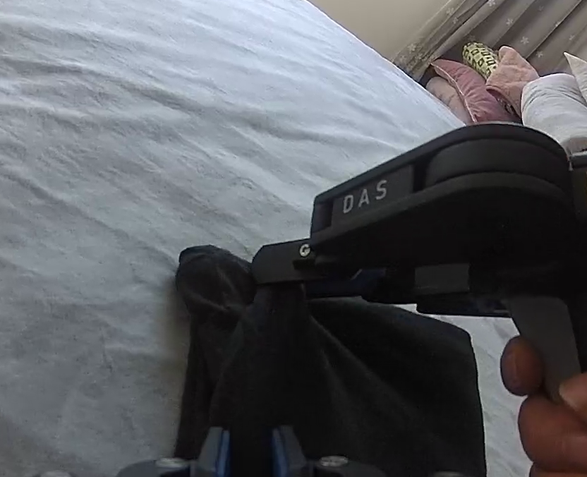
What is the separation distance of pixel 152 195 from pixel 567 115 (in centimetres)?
103.7

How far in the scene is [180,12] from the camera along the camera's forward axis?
541mm

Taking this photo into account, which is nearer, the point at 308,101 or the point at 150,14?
the point at 150,14

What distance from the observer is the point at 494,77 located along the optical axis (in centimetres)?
173.2

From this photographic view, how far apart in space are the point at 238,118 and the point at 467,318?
25.8 centimetres

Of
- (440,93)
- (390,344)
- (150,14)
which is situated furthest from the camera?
(440,93)

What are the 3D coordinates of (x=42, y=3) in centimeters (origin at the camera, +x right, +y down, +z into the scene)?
(-19.4, -19.7, 36.0)

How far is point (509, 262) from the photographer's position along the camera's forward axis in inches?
5.70

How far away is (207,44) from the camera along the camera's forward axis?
517 mm

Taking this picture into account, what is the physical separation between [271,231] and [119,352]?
156mm

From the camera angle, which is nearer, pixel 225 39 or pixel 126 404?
pixel 126 404

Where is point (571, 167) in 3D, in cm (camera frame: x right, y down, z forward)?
(7.4, -2.1, 12.6)

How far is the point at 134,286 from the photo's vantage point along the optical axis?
0.717 ft

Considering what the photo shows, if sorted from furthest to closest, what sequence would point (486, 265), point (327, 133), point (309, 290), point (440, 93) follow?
point (440, 93)
point (327, 133)
point (309, 290)
point (486, 265)

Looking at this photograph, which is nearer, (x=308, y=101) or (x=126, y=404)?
(x=126, y=404)

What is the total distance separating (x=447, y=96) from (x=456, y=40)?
35.9cm

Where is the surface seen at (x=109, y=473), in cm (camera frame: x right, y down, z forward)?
(-5.9, 7.4, 14.9)

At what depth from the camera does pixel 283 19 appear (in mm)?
890

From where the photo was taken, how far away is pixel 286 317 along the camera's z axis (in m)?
0.197

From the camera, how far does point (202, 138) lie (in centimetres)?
35.9

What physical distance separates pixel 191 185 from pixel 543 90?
1.201 m

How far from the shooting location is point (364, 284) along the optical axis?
0.677 ft

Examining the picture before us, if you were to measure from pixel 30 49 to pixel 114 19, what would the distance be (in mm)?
136
